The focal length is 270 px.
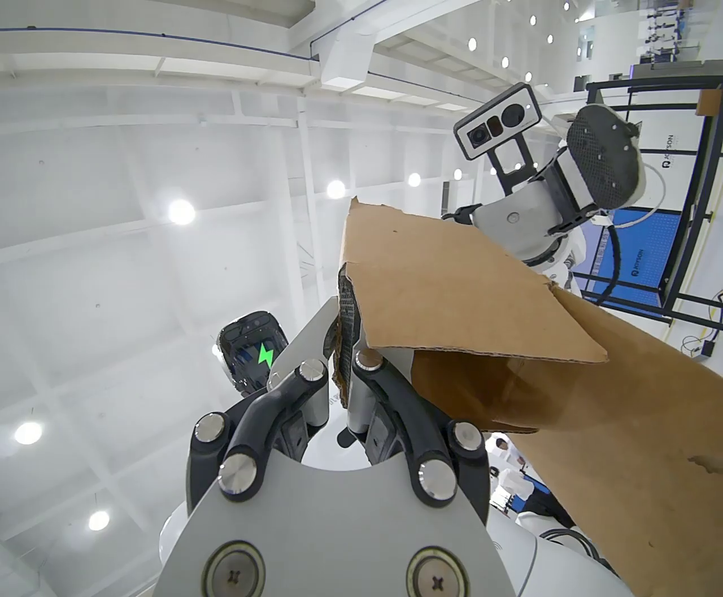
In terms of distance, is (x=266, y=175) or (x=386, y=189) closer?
(x=266, y=175)

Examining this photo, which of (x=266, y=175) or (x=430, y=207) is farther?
(x=430, y=207)

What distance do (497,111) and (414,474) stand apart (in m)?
0.28

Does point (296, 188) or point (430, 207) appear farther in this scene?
point (430, 207)

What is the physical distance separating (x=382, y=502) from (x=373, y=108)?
183.13 inches

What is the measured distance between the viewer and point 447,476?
0.06m

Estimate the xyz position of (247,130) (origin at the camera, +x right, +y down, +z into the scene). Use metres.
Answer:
(-1.202, -1.973, 3.171)

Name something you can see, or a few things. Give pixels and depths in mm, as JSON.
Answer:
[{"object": "carton", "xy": [453, 289], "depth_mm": 95}]

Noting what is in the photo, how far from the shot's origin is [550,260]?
25.3 cm

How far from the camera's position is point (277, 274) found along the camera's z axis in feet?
12.40

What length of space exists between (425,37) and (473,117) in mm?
4445

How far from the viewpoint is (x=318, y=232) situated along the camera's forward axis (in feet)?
12.72

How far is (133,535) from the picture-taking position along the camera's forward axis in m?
3.56

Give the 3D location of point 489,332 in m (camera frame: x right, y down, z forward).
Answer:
(0.044, 0.011, 0.082)

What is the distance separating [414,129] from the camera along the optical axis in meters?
4.14

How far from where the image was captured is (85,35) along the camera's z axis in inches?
77.52

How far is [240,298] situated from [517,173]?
3.74 metres

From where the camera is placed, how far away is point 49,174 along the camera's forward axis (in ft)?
7.94
